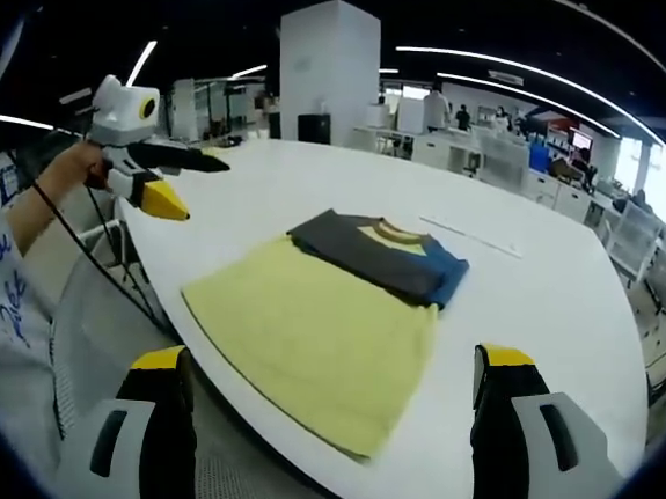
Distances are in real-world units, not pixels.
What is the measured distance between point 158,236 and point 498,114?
6502 millimetres

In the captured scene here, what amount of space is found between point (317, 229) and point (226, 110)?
21.172 ft

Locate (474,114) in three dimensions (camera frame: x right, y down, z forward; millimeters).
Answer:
(3686, -3497, 4877)

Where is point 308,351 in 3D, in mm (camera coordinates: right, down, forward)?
(-30, 126, 284)

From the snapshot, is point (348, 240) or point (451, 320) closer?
point (451, 320)

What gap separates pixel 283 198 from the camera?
0.679m

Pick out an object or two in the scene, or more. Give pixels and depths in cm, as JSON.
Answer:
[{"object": "flat pale-yellow rectangular template sheet", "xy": [313, 336], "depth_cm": 30.4}]

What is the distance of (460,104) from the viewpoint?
497.3cm

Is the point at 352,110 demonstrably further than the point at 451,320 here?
Yes

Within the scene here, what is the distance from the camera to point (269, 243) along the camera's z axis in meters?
0.480

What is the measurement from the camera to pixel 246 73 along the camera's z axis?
473.0cm

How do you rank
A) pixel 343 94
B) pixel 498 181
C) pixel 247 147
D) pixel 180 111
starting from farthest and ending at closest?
pixel 180 111, pixel 343 94, pixel 498 181, pixel 247 147

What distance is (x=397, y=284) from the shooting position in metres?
0.382

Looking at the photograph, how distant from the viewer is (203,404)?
0.212 meters

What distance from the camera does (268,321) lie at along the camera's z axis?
1.053 feet

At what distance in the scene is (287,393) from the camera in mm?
234

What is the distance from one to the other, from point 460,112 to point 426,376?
21.082 feet

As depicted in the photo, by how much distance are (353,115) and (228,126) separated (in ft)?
13.644
